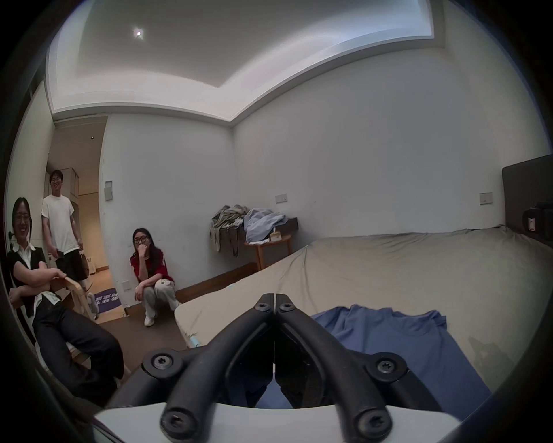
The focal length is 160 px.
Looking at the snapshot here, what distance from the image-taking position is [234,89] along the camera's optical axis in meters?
1.73

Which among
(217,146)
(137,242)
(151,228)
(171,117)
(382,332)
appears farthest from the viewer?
(217,146)

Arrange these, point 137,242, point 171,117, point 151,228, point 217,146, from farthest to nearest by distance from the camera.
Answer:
point 217,146, point 171,117, point 151,228, point 137,242

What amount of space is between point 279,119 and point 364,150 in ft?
3.64

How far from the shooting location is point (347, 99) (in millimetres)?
1235

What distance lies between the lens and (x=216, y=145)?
7.015ft

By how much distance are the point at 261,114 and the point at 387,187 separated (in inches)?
71.32

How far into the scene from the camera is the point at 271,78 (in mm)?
1601

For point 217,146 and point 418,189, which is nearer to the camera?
point 418,189

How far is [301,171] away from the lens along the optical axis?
5.597 feet

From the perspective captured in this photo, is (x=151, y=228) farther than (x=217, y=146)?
No

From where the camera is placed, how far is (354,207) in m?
1.42

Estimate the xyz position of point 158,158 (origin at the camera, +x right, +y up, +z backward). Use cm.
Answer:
(-139.5, 76.2, -151.8)

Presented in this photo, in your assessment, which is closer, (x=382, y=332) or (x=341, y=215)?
(x=382, y=332)

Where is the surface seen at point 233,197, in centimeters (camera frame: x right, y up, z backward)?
(-62.0, 36.3, -229.1)

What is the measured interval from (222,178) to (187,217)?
75.3cm

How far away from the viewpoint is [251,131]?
2.08 meters

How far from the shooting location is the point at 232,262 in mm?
2158

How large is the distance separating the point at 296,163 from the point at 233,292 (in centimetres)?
147.8

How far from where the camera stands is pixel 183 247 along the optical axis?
5.551 feet

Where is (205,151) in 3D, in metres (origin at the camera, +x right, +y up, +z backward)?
(-0.989, 0.986, -1.995)

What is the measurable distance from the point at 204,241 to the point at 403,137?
7.782ft

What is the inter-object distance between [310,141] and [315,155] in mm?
176
